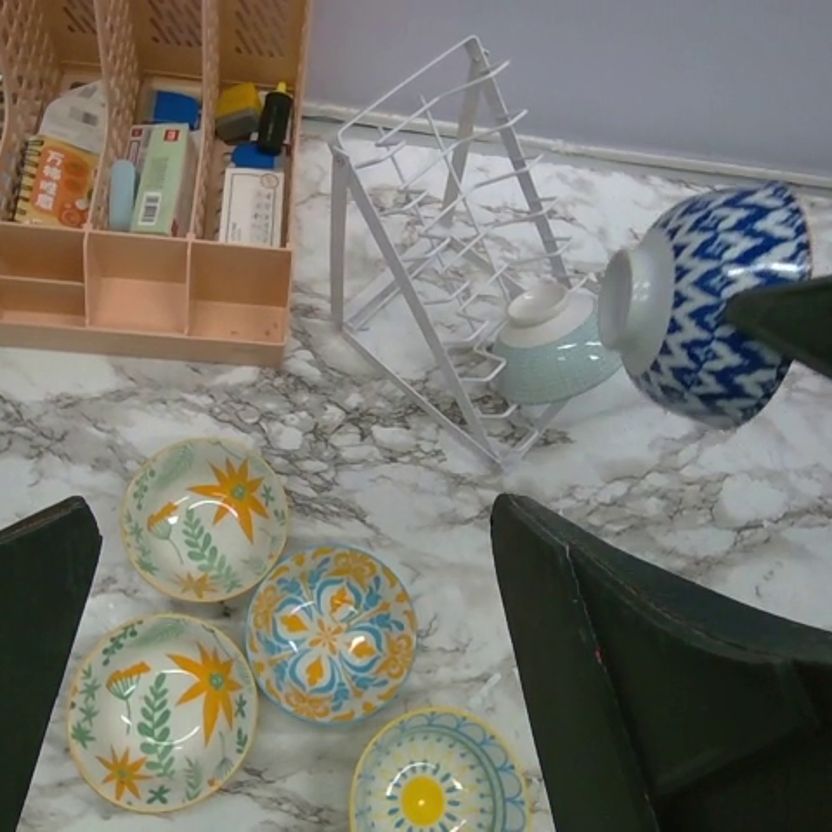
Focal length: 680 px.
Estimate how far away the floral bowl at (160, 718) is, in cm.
43.6
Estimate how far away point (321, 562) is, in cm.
50.3
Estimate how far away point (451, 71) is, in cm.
68.8
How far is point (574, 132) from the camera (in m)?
0.74
